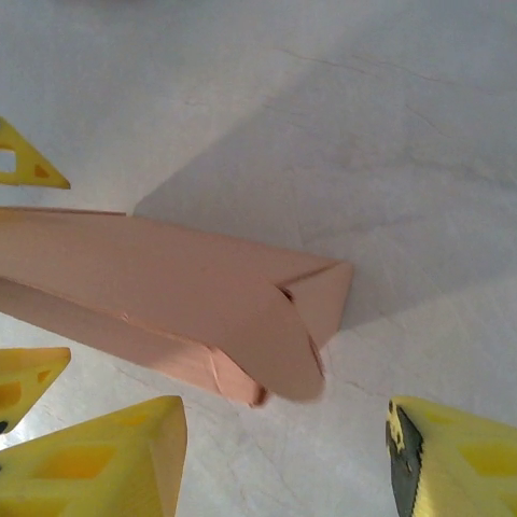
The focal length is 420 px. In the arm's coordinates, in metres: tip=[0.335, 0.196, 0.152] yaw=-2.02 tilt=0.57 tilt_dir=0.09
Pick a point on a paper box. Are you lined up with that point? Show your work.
Paper box: at (232, 317)
Where the gripper would land: (315, 386)
Error right in the picture ~ -0.019 m
Error up in the picture ~ 0.020 m
Picture right, in the arm's axes = (cos(yaw), sin(yaw)) = (cos(-2.02), sin(-2.02)) = (-0.434, -0.901)
Picture up, in the arm's axes = (-sin(yaw), cos(yaw)) = (0.901, -0.434)
Move = error right * picture right + error up * picture up = -0.019 * (-0.434, -0.901) + 0.020 * (0.901, -0.434) = (0.026, 0.008) m
Goal = tip + move = (0.335, 0.196) + (0.026, 0.008) = (0.361, 0.204) m
Length of the move = sqrt(0.026**2 + 0.008**2) = 0.027 m
Lined up (within 0.02 m)? 0.027 >= 0.02, so no
